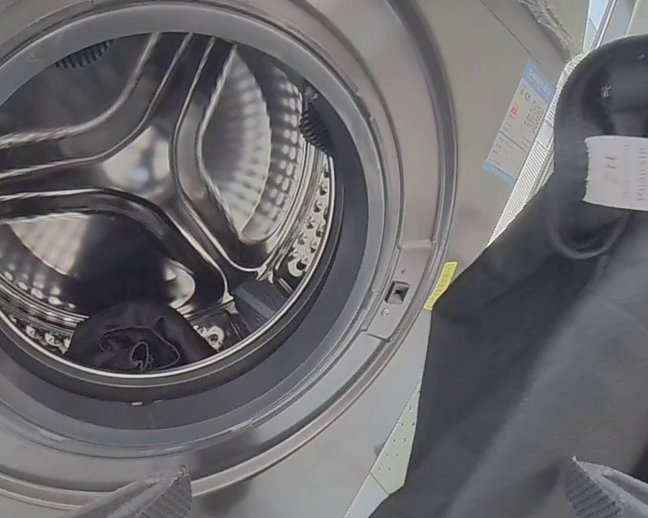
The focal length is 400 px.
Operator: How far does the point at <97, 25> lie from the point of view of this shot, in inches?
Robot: 6.6
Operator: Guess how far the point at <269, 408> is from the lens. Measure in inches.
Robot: 13.6
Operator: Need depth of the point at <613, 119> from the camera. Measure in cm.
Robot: 9.1
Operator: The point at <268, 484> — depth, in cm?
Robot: 39.5
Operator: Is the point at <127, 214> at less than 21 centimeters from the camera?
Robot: no
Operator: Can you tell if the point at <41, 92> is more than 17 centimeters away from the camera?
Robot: yes
